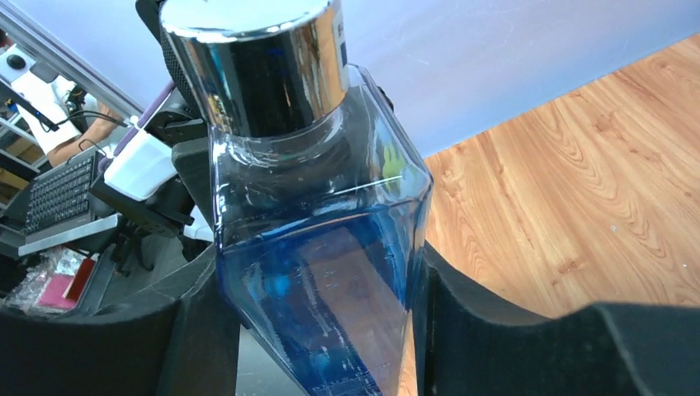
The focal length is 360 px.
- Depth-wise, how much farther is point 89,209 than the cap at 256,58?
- By about 23.1 inches.
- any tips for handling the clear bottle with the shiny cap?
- grip gently, keep it upright
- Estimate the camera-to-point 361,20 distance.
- Point 361,20 sits about 23.5 inches away.
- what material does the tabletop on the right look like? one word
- wood
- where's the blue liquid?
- The blue liquid is inside the clear bottle held between the gripper fingers.
